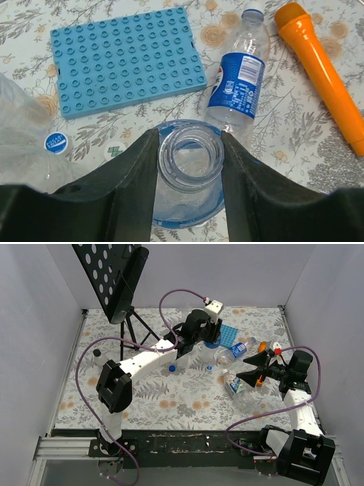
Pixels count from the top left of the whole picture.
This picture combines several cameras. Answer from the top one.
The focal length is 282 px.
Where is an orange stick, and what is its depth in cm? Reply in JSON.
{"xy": [323, 77], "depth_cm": 38.4}
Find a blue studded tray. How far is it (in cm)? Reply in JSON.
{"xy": [127, 59], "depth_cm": 37.8}
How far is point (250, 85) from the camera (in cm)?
34.1
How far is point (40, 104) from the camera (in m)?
0.332
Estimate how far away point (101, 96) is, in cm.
35.9
